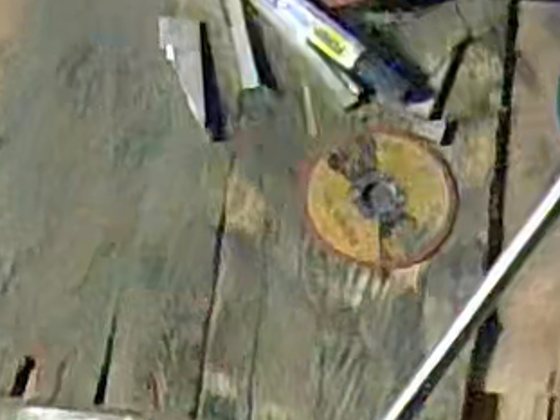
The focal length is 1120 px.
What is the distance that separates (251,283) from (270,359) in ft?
0.12

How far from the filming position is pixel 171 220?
528 millimetres

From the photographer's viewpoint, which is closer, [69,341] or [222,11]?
[69,341]

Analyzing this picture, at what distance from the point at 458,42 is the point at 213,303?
7.08 inches

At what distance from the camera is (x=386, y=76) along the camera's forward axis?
54.9cm

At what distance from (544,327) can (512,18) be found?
0.540 feet

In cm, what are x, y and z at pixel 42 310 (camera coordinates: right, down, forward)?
(-10.4, 4.4, 51.0)

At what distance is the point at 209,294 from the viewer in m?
0.52

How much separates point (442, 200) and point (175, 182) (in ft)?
0.41

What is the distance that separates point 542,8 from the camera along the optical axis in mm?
571

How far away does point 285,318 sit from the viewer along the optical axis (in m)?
0.51

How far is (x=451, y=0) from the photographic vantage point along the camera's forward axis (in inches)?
22.13

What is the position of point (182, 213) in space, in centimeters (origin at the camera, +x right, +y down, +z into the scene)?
(-4.5, 0.2, 52.9)

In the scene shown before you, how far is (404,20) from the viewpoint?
0.56 meters

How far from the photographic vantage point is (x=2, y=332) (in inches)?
19.87

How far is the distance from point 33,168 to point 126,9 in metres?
0.10

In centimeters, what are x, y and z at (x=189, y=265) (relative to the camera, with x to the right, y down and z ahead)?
(-4.1, 2.6, 52.0)

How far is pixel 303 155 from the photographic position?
53.6cm
